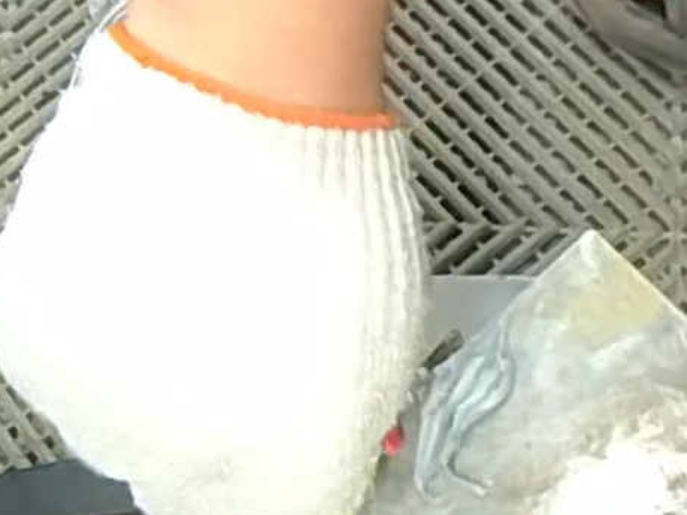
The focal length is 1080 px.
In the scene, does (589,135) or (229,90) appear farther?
(589,135)

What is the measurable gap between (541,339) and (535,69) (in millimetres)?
375

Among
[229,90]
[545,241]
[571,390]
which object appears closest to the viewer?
[229,90]

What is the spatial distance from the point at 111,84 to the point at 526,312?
121 millimetres

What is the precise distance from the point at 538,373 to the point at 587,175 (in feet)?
1.144

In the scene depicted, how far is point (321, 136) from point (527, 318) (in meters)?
0.081

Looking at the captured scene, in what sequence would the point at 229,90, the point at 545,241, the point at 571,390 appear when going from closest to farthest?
the point at 229,90, the point at 571,390, the point at 545,241

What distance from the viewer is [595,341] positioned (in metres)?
0.279

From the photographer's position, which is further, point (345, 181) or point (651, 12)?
point (651, 12)

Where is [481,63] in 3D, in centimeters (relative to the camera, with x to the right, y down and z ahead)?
(7.9, -11.1, 63.1)

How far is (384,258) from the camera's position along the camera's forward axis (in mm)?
248

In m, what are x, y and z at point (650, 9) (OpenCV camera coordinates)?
(0.166, -0.134, 0.601)

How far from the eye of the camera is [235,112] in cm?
23.5

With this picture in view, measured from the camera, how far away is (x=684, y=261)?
23.15 inches

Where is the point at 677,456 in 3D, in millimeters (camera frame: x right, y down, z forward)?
(82, 49, 270)

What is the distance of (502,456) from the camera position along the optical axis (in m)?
0.280

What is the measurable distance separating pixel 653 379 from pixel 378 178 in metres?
0.088

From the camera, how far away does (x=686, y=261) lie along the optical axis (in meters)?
0.588

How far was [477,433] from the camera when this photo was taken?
282 mm

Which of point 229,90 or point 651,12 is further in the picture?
point 651,12

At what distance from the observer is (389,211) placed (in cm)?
25.0

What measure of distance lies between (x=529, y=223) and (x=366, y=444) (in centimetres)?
37.5

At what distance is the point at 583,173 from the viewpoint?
0.611 m
